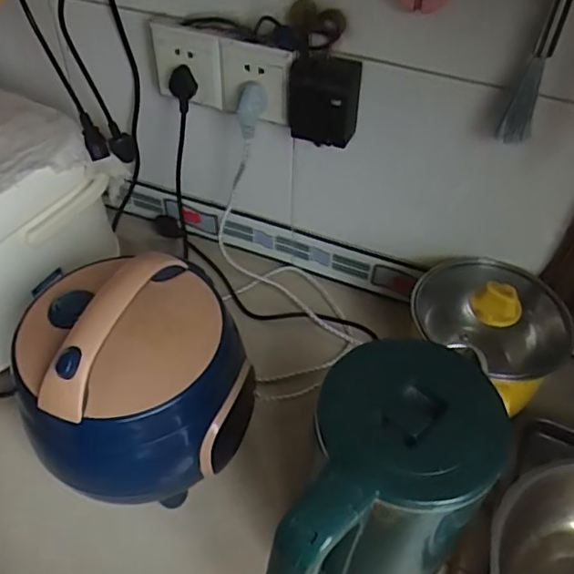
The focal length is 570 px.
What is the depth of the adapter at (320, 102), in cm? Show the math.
Opposite edges: (324, 54), (324, 146)
Real size ≈ 9.4 cm
Size in the image = 146 − 54 = 92 px
Depth = focal length × real size / size in the image = 570 × 9.4 / 92 = 58.2 cm
